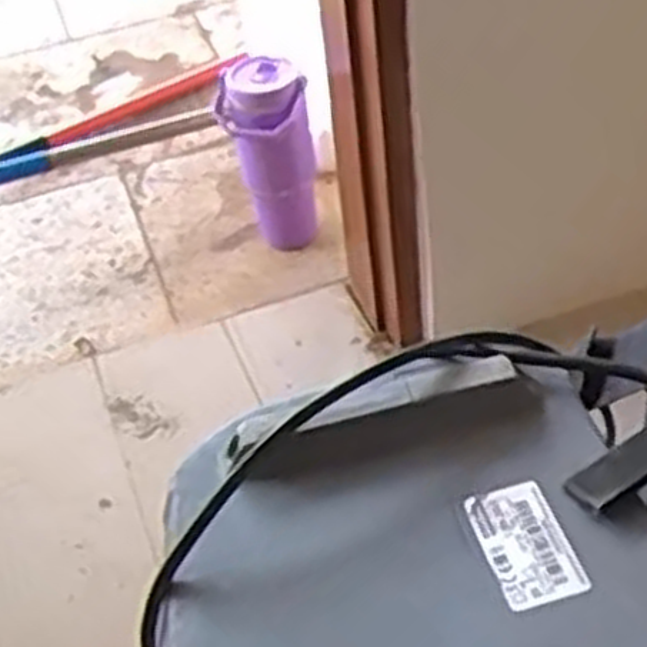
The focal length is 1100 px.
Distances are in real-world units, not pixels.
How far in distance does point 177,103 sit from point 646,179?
0.67 meters

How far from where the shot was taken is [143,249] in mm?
1395

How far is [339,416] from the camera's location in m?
0.46

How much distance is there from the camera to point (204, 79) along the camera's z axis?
1619mm

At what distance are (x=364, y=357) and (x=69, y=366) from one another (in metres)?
0.33

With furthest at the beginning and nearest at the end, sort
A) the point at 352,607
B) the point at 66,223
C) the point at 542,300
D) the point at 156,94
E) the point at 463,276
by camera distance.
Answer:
1. the point at 156,94
2. the point at 66,223
3. the point at 542,300
4. the point at 463,276
5. the point at 352,607

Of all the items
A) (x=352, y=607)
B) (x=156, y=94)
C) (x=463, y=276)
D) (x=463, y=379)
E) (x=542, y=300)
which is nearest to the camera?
(x=352, y=607)

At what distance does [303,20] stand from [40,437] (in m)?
0.68

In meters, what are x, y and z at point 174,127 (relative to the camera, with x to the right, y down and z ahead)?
(-0.198, -0.262, 1.471)

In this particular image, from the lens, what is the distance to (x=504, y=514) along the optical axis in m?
0.43

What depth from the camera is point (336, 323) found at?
1.24 meters

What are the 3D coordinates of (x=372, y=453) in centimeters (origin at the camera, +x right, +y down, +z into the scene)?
(2.1, 5.4, 46.4)

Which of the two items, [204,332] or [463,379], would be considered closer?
[463,379]

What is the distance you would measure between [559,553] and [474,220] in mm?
771

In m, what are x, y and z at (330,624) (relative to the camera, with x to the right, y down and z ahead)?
(0.003, 0.107, 0.400)

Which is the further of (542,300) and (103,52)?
(103,52)

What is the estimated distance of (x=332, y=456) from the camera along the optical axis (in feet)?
1.51

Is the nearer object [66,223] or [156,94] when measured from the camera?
[66,223]

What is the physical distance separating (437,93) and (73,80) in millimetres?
865

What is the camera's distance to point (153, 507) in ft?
3.60

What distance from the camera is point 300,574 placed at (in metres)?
0.42

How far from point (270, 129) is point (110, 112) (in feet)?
1.58

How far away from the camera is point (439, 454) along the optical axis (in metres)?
0.46
